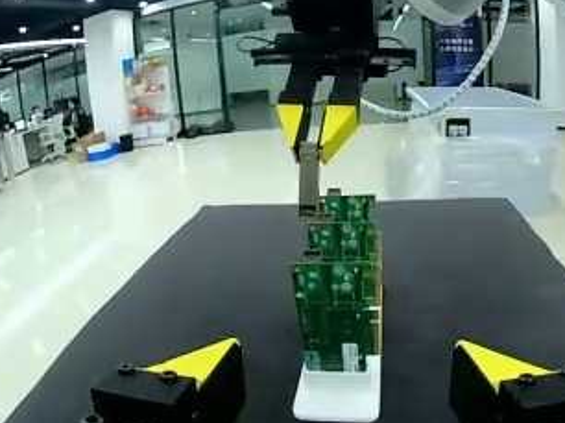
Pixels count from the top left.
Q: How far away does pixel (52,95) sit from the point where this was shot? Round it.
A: It's 5.9 meters away.
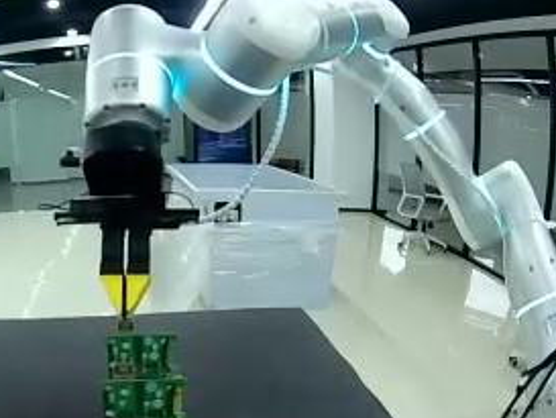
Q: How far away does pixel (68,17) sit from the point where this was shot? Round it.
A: It's 4.4 meters away.
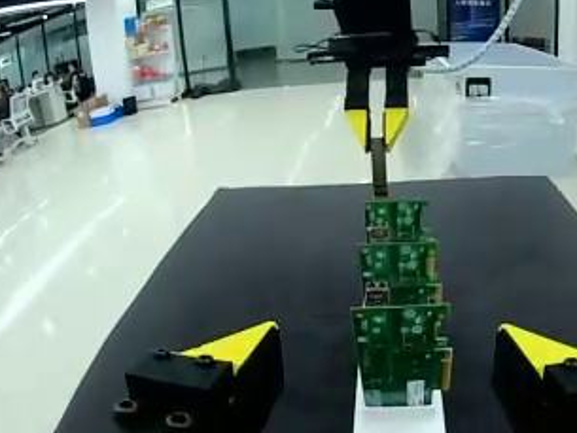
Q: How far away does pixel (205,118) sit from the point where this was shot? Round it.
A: It's 4.7 meters away.
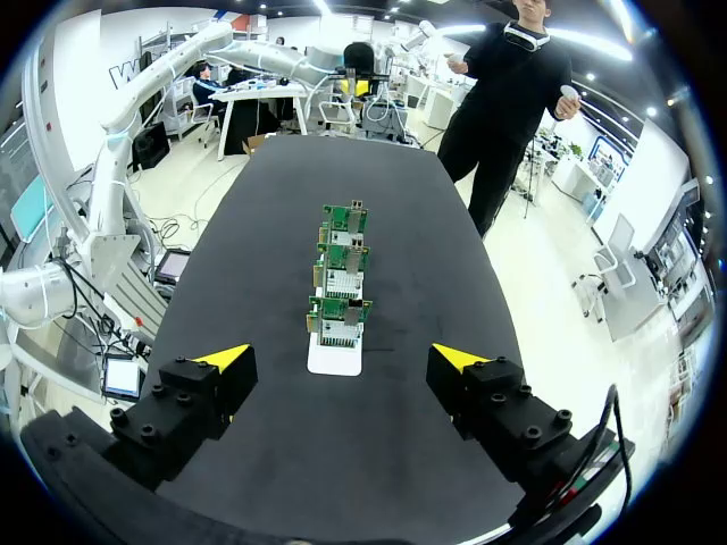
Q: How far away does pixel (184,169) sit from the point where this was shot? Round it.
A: It's 2.1 meters away.
